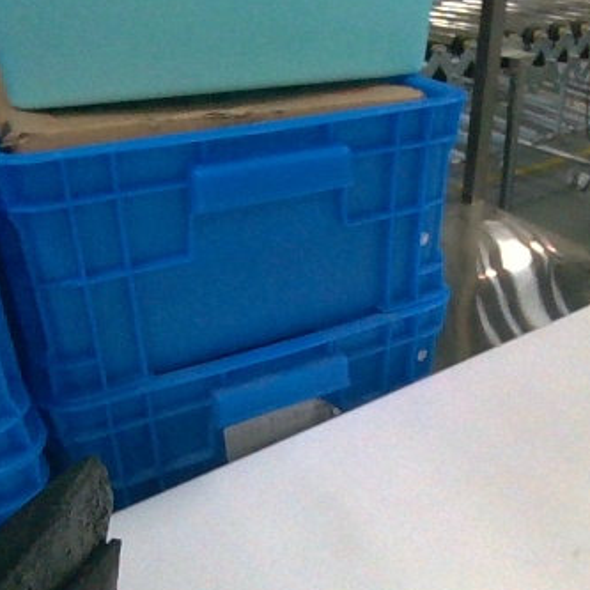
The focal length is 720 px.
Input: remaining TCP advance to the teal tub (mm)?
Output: 400 mm
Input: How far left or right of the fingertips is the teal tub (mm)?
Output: Left: 155 mm
